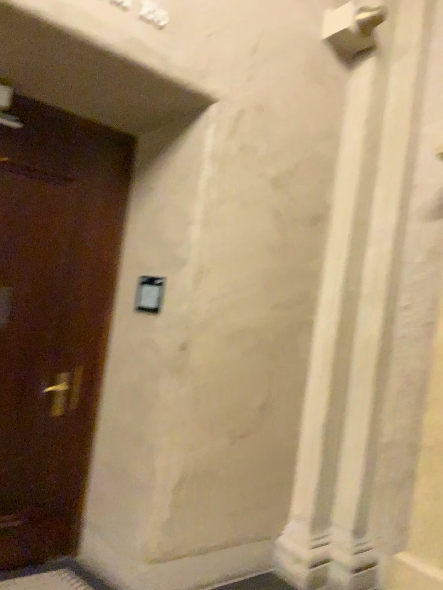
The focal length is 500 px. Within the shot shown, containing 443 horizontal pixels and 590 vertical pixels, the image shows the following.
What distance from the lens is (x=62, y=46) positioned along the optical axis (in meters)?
2.23

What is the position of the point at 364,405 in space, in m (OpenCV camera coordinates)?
(0.91, 0.72, 3.16)

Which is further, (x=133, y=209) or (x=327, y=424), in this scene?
(x=327, y=424)

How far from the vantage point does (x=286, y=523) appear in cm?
314

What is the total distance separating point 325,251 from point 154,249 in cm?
111

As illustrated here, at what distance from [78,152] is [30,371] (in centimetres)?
125

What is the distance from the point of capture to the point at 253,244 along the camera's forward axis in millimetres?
2912

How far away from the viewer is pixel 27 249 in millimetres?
2648

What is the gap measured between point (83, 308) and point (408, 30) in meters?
2.79

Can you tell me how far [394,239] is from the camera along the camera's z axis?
320 centimetres

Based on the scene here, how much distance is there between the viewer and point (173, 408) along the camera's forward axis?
2617mm

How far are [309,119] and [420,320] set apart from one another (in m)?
1.44

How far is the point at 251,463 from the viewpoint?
3.00 metres

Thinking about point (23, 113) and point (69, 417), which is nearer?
point (23, 113)

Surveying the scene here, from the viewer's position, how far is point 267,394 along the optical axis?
3049 millimetres

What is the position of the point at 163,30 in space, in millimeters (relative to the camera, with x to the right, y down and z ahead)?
(-289, -1300, 2443)

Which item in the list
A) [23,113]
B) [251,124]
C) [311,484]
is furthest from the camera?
[311,484]

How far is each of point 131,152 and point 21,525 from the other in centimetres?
222

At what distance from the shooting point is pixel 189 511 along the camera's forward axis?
8.95ft

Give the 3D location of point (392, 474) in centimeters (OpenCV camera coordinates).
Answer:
(106, 113, 308)

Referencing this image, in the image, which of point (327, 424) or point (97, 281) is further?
point (327, 424)

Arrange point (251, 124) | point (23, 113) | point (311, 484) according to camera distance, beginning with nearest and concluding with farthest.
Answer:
point (23, 113) → point (251, 124) → point (311, 484)

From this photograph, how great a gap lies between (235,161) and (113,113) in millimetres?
734
